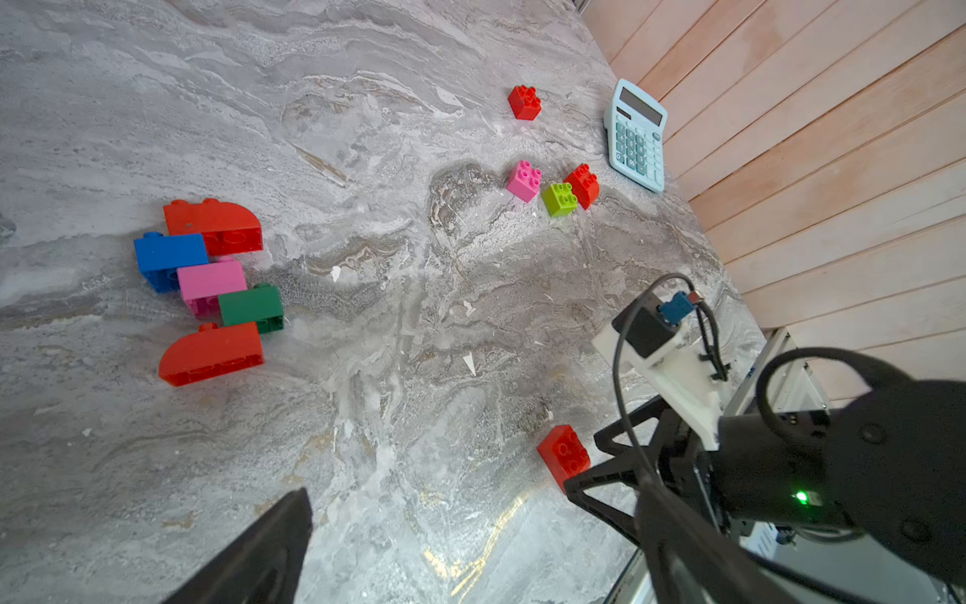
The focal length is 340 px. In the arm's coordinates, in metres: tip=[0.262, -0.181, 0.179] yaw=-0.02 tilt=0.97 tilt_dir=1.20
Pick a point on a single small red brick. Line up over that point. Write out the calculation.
Single small red brick: at (565, 455)
Where the gripper would land: (365, 483)
Offset right in the picture ≈ 0.162 m
Offset up in the picture ≈ 0.017 m
Picture right, in the arm's axes = (cos(yaw), sin(yaw)) = (cos(-0.02), sin(-0.02)) = (1.000, -0.020)
Picture up, in the arm's axes = (-sin(yaw), cos(yaw)) = (0.020, 1.000)
Move = offset right × picture right + offset up × picture up = 0.162 × (1.000, -0.020) + 0.017 × (0.020, 1.000) = (0.162, 0.014) m
Target = tip + move = (0.262, -0.181) + (0.162, 0.014) = (0.424, -0.167) m
Distance to move = √(0.162² + 0.014²) = 0.163 m
Lined up to begin with (within 0.02 m)? 0.163 ≥ 0.02, so no
